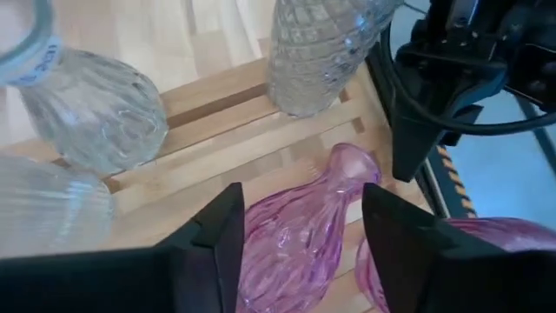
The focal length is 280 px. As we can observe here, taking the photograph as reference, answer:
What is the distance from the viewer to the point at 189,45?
397 millimetres

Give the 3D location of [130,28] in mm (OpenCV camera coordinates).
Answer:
(-206, -181, 394)

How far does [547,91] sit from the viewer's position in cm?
18.2

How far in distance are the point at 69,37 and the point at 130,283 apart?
0.466 m

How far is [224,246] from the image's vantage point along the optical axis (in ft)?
0.256

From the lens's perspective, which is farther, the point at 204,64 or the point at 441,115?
the point at 204,64

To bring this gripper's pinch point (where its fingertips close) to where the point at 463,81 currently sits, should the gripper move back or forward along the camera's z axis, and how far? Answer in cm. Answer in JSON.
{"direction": "forward", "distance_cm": 6.0}

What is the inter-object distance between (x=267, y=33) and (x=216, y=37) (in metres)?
0.073

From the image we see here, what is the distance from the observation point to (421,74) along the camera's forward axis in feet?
0.598

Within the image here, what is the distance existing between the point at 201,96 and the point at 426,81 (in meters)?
0.160

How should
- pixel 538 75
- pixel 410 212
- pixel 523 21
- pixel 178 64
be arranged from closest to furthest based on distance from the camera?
pixel 410 212, pixel 523 21, pixel 538 75, pixel 178 64

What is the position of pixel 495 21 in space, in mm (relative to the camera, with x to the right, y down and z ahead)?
(121, -75, 154)

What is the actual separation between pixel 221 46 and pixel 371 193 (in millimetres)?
367

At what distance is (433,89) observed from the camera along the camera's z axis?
0.594 ft

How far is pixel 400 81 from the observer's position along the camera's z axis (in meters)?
0.185

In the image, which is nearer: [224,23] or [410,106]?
[410,106]

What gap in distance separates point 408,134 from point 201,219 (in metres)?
0.152

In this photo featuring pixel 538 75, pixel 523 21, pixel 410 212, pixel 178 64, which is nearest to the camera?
pixel 410 212

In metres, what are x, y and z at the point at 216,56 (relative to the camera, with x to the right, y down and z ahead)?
(-0.085, -0.142, 0.397)

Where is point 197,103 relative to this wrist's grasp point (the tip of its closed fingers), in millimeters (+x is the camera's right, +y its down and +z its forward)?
(-71, -60, 107)

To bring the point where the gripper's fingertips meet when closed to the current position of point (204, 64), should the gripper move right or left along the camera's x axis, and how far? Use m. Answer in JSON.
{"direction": "left", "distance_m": 0.111}

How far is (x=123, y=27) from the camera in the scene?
1.290 ft

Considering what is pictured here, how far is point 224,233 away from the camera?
78 mm

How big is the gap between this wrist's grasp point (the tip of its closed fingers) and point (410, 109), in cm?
11.7

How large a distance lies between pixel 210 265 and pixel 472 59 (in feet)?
0.590

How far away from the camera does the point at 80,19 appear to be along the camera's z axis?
390 millimetres

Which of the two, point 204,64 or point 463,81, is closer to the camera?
point 463,81
